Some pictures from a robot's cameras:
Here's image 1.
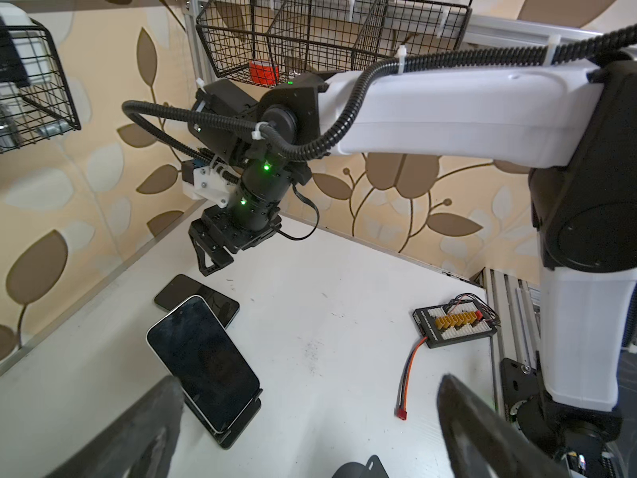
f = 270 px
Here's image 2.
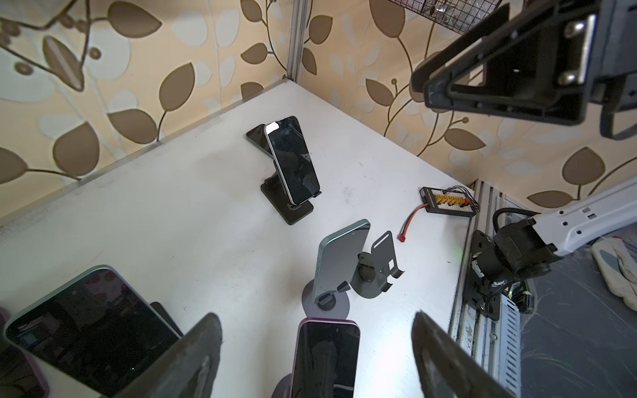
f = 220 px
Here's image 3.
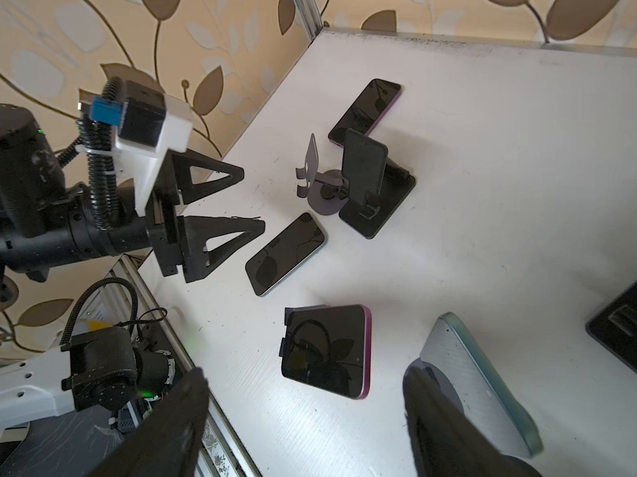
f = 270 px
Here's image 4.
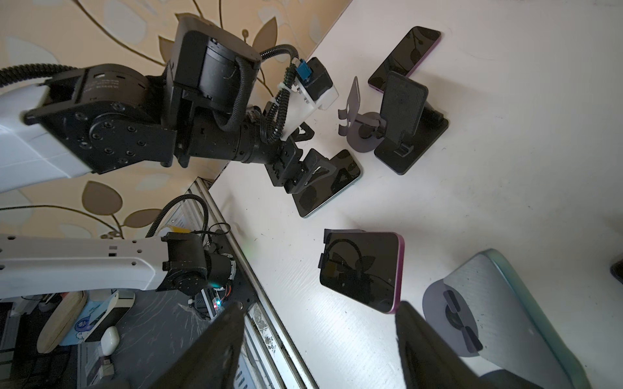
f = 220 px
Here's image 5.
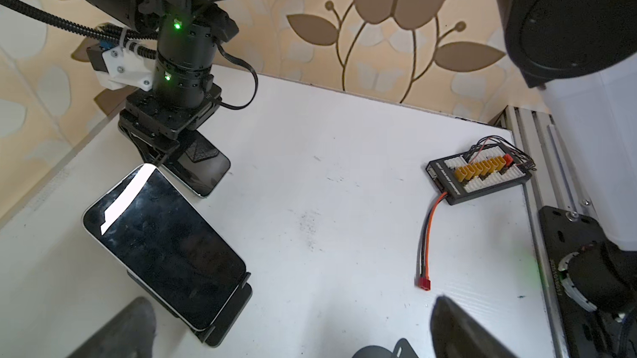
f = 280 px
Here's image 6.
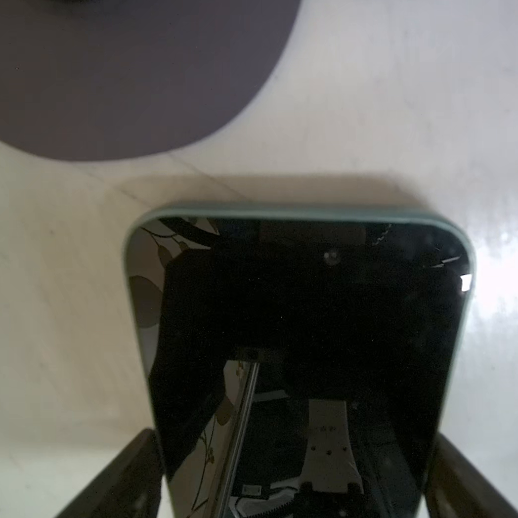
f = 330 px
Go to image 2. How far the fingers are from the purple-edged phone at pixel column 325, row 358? 7.2 inches.
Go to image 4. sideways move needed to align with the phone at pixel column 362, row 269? Right: 1.9 inches.
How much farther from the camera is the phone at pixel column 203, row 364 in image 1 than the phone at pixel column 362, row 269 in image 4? 2.9 inches.
